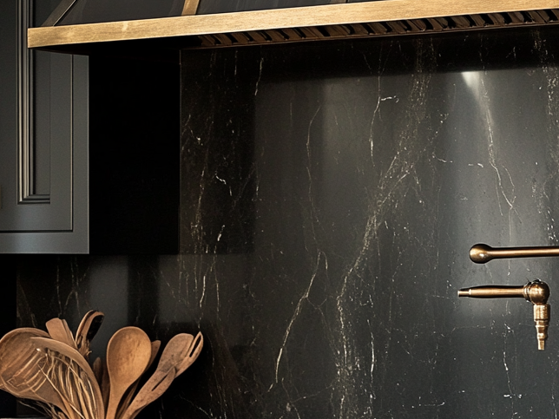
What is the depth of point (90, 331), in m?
3.264
